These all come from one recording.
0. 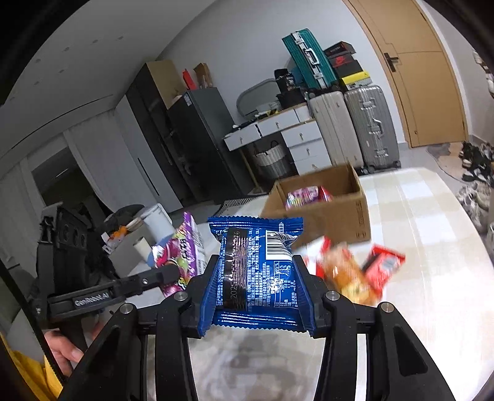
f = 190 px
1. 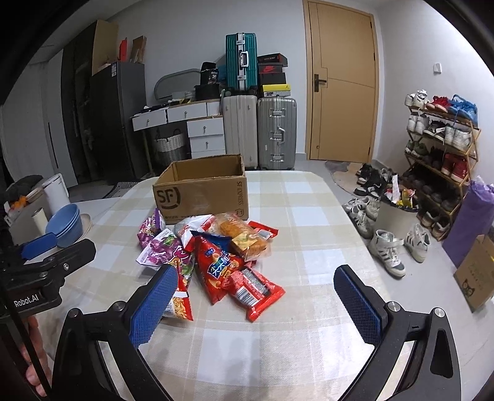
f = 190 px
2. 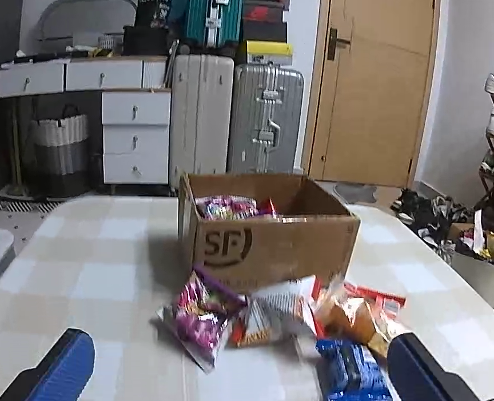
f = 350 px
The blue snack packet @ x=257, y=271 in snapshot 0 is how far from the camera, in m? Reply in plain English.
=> The depth at the blue snack packet @ x=257, y=271 in snapshot 0 is 0.11 m.
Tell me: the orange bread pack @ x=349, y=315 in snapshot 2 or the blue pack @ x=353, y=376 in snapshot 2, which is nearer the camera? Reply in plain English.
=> Between the orange bread pack @ x=349, y=315 in snapshot 2 and the blue pack @ x=353, y=376 in snapshot 2, the one closer to the camera is the blue pack.
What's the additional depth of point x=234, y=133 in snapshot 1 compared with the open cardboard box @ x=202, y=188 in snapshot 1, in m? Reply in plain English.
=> The difference in camera distance, point x=234, y=133 in snapshot 1 minus the open cardboard box @ x=202, y=188 in snapshot 1, is 1.64 m.
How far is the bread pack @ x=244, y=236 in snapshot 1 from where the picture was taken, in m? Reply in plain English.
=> The depth at the bread pack @ x=244, y=236 in snapshot 1 is 0.32 m.
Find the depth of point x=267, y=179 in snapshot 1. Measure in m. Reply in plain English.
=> The camera's distance to point x=267, y=179 in snapshot 1 comes out to 0.67 m.
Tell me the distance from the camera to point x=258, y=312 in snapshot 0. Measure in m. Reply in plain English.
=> Point x=258, y=312 in snapshot 0 appears at a camera distance of 0.09 m.
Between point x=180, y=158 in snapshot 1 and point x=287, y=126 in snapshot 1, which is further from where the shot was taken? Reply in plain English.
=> Of point x=287, y=126 in snapshot 1 and point x=180, y=158 in snapshot 1, the one sitting further away is point x=180, y=158 in snapshot 1.
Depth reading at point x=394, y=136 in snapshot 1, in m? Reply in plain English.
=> The picture puts point x=394, y=136 in snapshot 1 at a depth of 1.94 m.
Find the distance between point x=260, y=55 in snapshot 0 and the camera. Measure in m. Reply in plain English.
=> From where the picture was taken, point x=260, y=55 in snapshot 0 is about 1.89 m away.
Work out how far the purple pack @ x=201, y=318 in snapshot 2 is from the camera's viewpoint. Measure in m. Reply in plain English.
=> Seen from the camera, the purple pack @ x=201, y=318 in snapshot 2 lies at a depth of 0.40 m.
